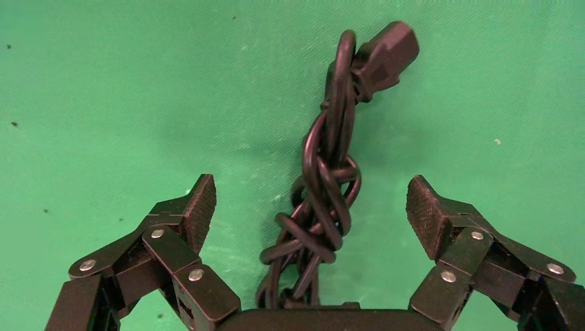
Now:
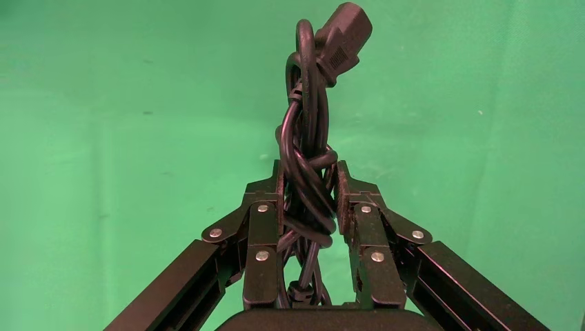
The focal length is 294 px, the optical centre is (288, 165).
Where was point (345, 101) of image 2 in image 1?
hidden
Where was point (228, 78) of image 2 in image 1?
[162, 117]
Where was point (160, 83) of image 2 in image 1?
[72, 121]
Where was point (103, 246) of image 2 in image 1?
[14, 311]
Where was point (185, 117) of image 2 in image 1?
[109, 163]
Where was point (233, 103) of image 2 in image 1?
[170, 146]
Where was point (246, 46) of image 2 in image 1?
[183, 79]
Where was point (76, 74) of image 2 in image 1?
out of view
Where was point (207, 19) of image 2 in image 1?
[129, 44]
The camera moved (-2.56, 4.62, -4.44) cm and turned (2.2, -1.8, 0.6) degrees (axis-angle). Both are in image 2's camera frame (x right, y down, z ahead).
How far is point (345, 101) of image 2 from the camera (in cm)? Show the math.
Same point in image 1: hidden, so can't triangulate
Estimated depth: about 25.8 cm
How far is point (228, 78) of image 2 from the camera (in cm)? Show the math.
Same point in image 1: (162, 117)
Lens distortion: small
With the camera's turn undone = (162, 117) rotated by (-2.2, 1.8, -0.6) degrees = (173, 130)
Parallax in x = 173 - 228 = -55 px
Pixels from centre = 173 - 288 = -115 px
Depth = (focal length * move right - pixels from centre * move ahead) / parallax = (294 * (-2.56) - (-115) * (-4.44)) / (-55) = (-752.64 - 510.6) / (-55) = -1263.24 / (-55) = 23.0 cm
